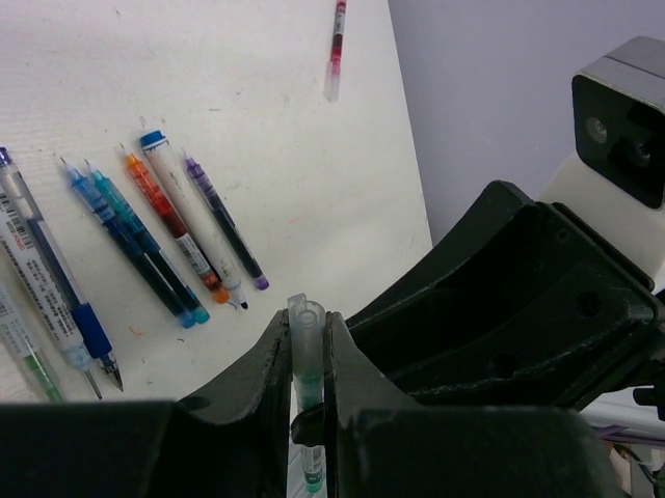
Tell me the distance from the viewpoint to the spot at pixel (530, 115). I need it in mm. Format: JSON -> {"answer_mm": 592}
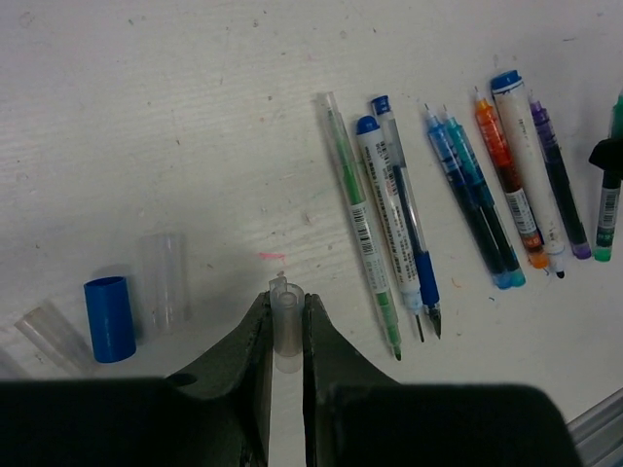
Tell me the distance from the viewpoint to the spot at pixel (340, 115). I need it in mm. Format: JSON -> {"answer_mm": 175}
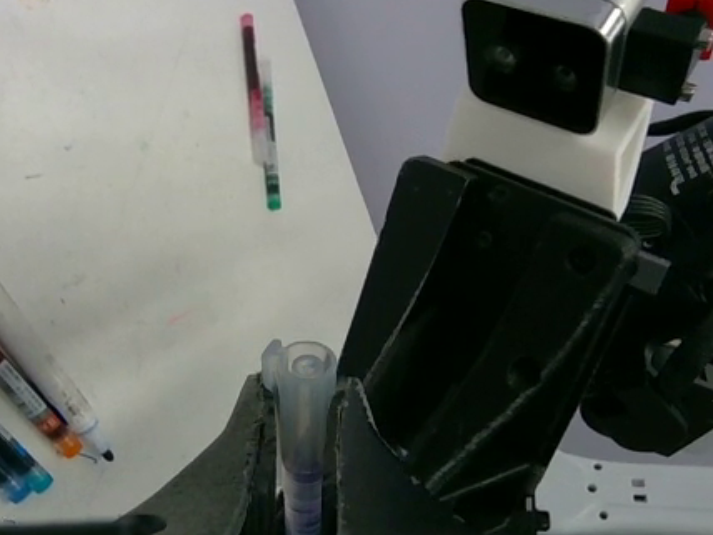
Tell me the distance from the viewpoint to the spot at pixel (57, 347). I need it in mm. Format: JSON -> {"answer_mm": 321}
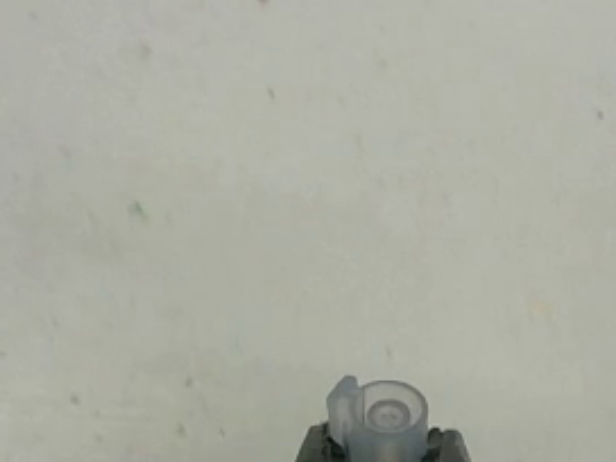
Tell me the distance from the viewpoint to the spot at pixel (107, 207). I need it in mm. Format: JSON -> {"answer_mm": 354}
